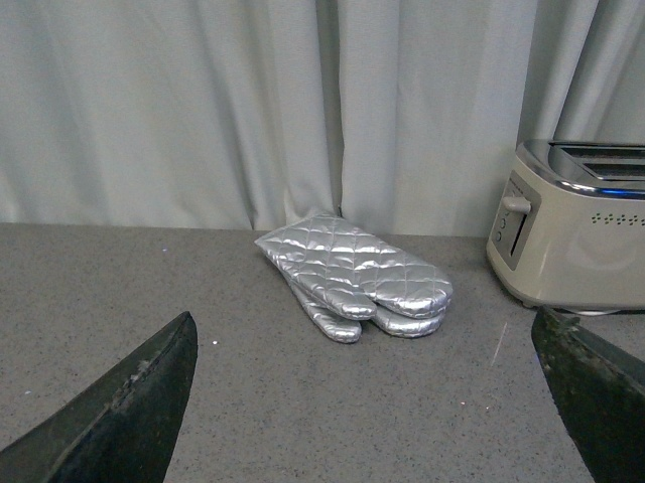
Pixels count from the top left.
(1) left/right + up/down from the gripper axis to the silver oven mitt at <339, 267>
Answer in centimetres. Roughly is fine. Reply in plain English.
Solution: Aligning the claw with the silver oven mitt at <339, 267> in the gripper's frame takes 1 cm right and 23 cm down.
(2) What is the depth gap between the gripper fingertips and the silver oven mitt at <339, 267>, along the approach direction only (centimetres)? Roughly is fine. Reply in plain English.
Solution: Along the tool axis, the silver oven mitt at <339, 267> sits beyond the tool tip by 38 cm.
